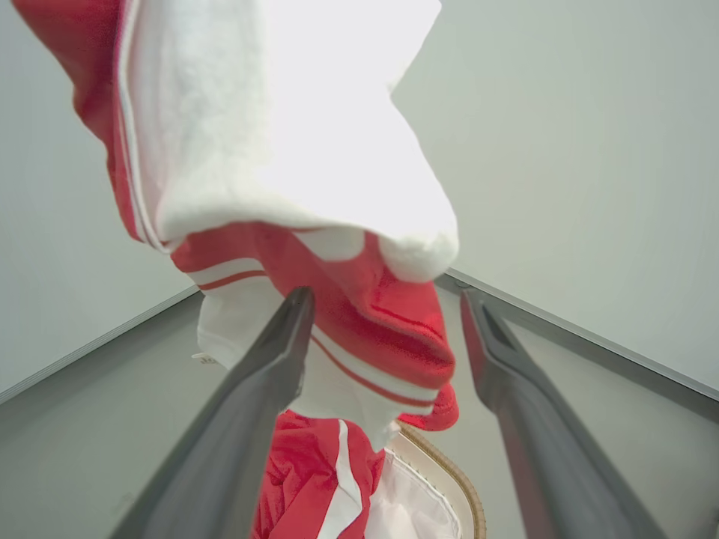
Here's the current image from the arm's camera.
Input: pixel (472,495) further from lens than pixel (702,269)
(yes/no)
Output: no
Input: Say which is nearer to the lens: pixel (663,48) or pixel (32,467).
Output: pixel (663,48)
Input: From where this photo was taken, how far away is pixel (698,314)? (in cm) Leave out the unit.
Output: 52.2
Input: From the camera, how far is pixel (143,305)? (in cm) Leave out the unit.
Output: 63.6
Input: how far apart pixel (435,120) and pixel (663,48)
(in cm) Leave out the unit.
Output: 32.5
Input: Work out how far pixel (698,314) is from pixel (702,269). (in cm) Leave out the unit.
Output: 7.6
Input: Guess how far pixel (435,120) is from the lens. (in cm) Leave out the unit.
Output: 64.0
